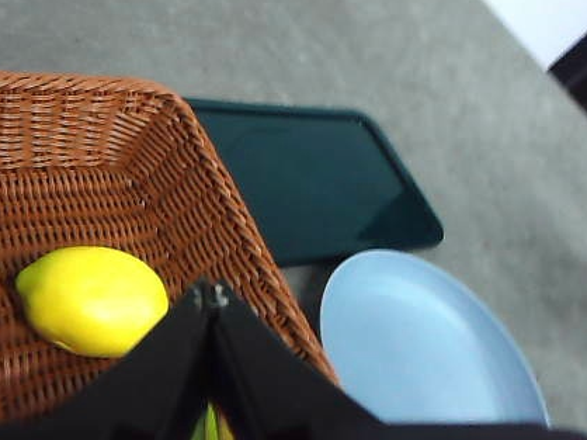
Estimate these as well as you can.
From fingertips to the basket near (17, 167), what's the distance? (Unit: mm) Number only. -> 305
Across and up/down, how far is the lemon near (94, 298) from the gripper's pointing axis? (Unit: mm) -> left by 57; down by 97
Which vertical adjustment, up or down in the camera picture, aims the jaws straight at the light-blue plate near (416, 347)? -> down
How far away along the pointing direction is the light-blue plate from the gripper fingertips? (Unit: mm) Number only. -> 301
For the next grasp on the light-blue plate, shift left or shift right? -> right
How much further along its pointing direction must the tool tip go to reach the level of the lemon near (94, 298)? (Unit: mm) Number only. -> 159
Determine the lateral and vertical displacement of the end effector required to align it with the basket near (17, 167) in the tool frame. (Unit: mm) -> left by 124; down by 69
